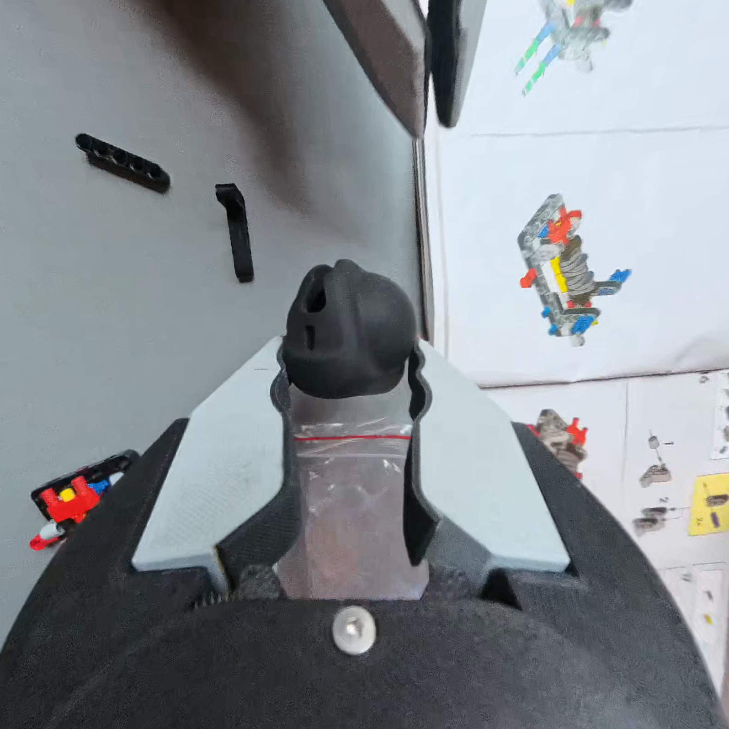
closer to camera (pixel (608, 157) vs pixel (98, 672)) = pixel (98, 672)
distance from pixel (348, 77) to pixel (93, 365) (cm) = 19.1
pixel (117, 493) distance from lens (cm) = 7.0
